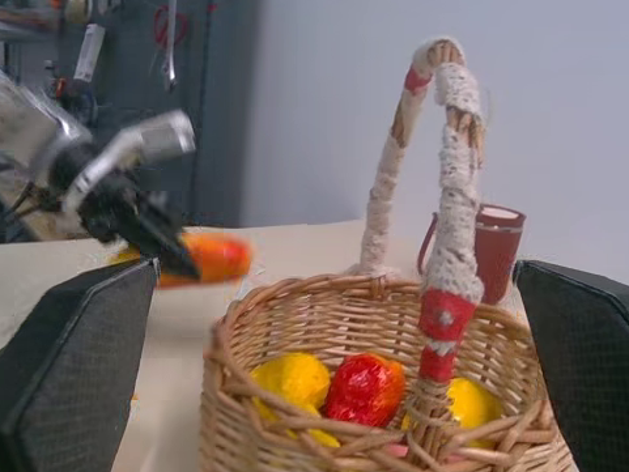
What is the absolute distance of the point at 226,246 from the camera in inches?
17.06

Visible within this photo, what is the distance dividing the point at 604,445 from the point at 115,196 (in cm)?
34.5

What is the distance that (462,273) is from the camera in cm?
19.0

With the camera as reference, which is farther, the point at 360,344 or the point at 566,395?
the point at 360,344

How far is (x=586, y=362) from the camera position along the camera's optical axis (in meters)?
0.08

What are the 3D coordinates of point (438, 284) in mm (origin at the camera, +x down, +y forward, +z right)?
(18, 191, 46)

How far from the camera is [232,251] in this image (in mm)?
435

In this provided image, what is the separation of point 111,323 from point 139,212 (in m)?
0.31

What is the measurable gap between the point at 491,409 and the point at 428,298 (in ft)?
0.57

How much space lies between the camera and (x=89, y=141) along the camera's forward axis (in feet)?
1.25

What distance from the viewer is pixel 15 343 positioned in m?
0.06

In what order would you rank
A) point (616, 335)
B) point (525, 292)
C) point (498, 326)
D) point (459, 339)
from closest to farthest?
point (616, 335), point (525, 292), point (459, 339), point (498, 326)

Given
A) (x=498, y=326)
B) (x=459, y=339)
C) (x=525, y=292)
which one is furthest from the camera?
(x=498, y=326)

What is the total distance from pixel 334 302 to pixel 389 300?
4.0 centimetres

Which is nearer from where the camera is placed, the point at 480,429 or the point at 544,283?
the point at 544,283

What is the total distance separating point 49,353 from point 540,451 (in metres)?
0.21

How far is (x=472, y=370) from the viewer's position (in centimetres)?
35.4

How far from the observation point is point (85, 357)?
0.07m

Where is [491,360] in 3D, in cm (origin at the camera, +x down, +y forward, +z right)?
(8.3, 34.4, 11.7)

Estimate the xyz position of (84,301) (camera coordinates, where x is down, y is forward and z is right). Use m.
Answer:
(0.009, 0.069, -0.031)

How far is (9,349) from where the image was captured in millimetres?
61
